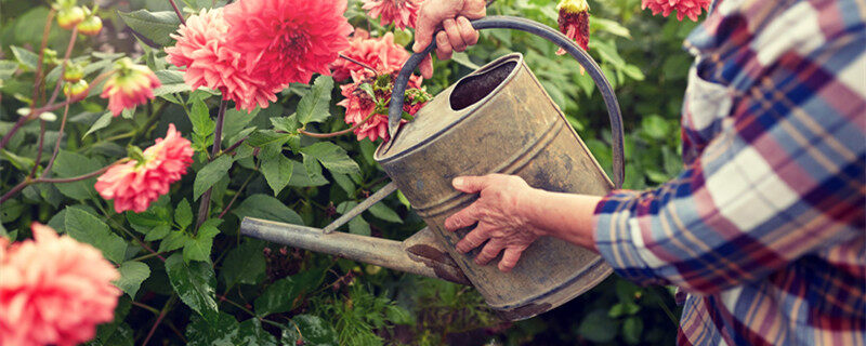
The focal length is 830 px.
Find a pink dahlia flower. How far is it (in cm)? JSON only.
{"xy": [218, 63], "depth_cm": 110.4}
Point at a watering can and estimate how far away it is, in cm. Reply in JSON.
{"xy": [477, 146], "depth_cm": 109.6}
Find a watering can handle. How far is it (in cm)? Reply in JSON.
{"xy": [550, 37], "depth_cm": 113.5}
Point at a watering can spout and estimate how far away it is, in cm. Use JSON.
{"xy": [364, 248], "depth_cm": 126.1}
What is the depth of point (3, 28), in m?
1.486
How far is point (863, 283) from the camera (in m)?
0.883
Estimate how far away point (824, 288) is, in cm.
90.1
